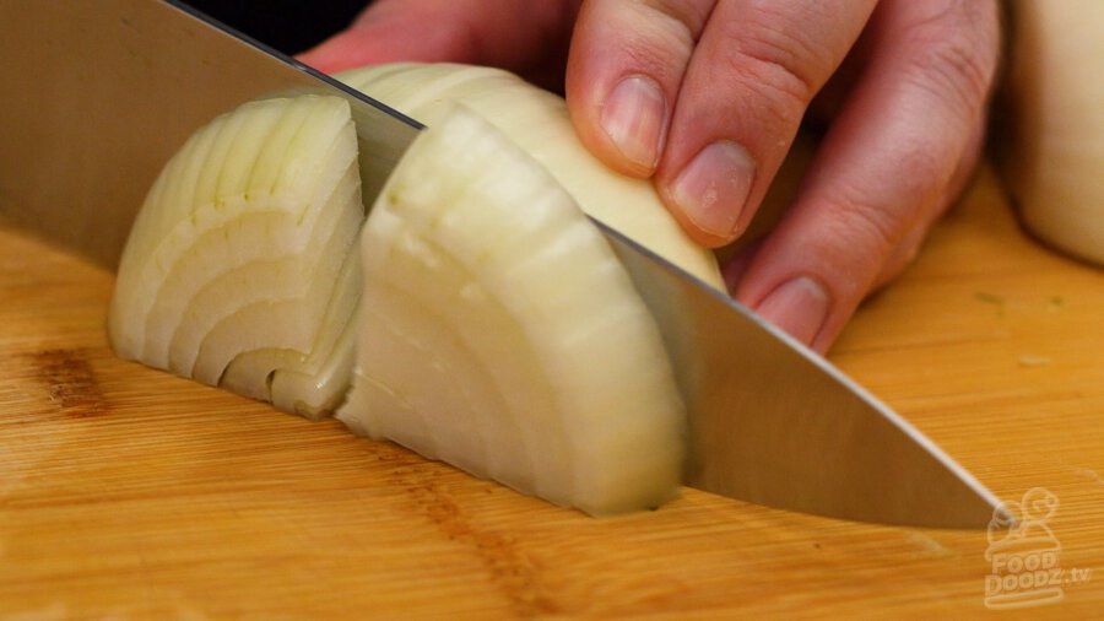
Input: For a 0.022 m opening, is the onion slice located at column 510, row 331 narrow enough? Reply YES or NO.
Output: NO.
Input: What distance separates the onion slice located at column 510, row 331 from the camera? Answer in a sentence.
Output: In camera coordinates, the onion slice located at column 510, row 331 has a depth of 24.3 cm.
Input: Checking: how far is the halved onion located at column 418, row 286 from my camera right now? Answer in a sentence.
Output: The depth of the halved onion located at column 418, row 286 is 24.7 cm.
